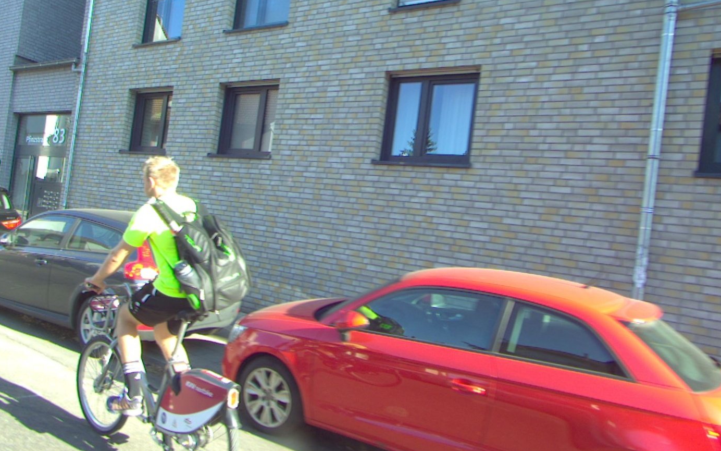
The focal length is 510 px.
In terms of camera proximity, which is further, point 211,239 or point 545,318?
point 545,318

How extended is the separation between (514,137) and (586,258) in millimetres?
1615

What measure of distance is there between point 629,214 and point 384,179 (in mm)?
3006

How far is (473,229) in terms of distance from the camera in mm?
6544

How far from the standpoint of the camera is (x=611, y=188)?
5841mm

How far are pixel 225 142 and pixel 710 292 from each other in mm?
7359

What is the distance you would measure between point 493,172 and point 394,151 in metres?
1.75

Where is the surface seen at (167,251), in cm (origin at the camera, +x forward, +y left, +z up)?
(276, 106, -14)

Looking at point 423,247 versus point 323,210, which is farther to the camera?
point 323,210

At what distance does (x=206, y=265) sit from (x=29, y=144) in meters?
13.6

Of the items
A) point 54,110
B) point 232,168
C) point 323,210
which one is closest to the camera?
point 323,210

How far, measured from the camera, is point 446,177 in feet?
22.3

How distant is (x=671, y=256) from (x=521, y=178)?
174cm

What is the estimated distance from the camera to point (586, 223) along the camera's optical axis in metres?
5.92

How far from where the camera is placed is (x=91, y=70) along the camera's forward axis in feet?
36.3

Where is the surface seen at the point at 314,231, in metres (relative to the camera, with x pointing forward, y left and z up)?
(7.72, 0.70, -0.09)

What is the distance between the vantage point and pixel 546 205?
6159 mm

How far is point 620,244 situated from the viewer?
18.8 ft

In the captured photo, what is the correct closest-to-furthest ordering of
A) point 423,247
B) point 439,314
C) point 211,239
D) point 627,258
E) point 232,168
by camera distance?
point 211,239, point 439,314, point 627,258, point 423,247, point 232,168

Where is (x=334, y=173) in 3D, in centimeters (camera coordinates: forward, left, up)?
(762, 39, 74)

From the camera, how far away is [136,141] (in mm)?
10473

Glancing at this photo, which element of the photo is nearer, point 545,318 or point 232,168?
point 545,318

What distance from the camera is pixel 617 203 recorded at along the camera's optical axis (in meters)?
5.80
